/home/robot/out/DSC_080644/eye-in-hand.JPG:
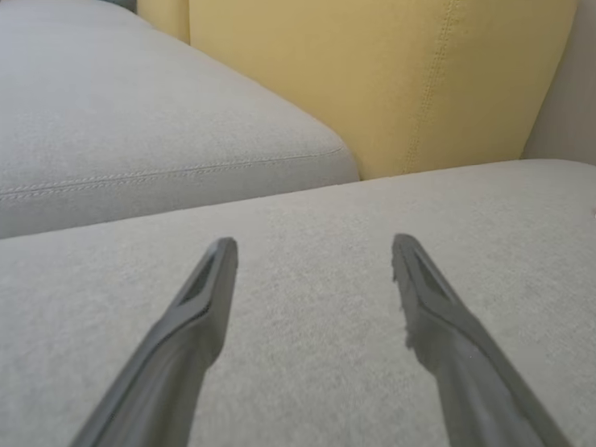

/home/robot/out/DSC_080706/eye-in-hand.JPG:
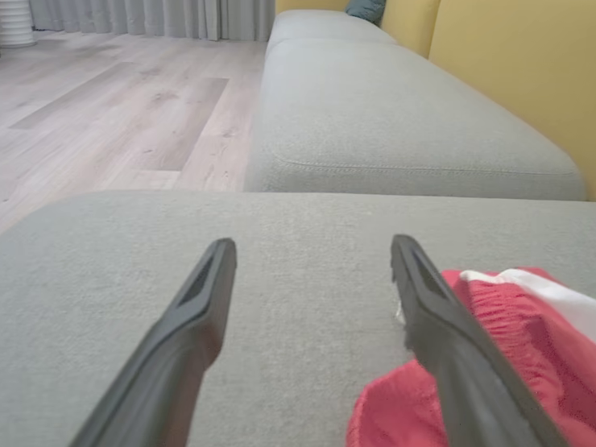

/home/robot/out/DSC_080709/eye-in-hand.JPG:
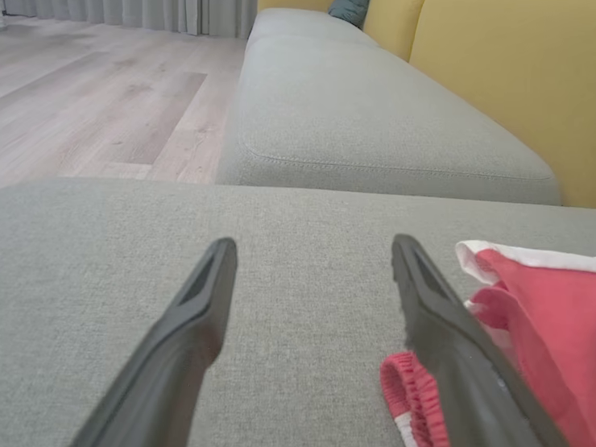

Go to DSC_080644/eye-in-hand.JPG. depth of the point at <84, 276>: 221 mm
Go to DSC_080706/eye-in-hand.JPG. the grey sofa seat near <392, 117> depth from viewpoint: 679 mm
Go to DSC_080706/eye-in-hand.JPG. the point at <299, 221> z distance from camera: 375 mm
